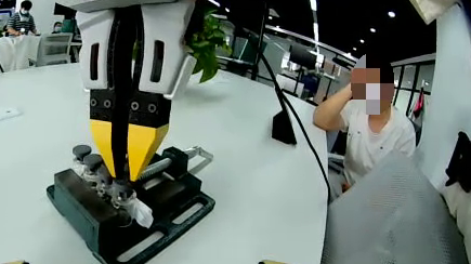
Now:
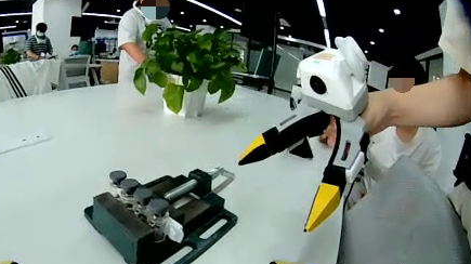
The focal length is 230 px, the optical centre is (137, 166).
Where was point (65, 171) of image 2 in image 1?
[32, 147]
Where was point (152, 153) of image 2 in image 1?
hidden
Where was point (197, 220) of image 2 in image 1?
[170, 203]
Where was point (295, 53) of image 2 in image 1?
[281, 44]
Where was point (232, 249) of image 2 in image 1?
[208, 236]
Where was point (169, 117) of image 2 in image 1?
hidden
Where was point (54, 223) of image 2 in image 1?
[15, 202]
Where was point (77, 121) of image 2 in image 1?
[51, 97]
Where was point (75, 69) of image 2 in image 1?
[56, 47]
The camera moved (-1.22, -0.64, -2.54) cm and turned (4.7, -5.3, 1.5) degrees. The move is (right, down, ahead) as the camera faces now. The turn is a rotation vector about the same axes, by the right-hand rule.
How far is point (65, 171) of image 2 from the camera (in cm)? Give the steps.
In image 1: (32, 147)
Lens distortion: too large to triangulate
Depth by eye ~ 37.8 cm
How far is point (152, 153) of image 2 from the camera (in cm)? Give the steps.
In image 1: hidden, so can't triangulate
Depth by eye ~ 45.8 cm
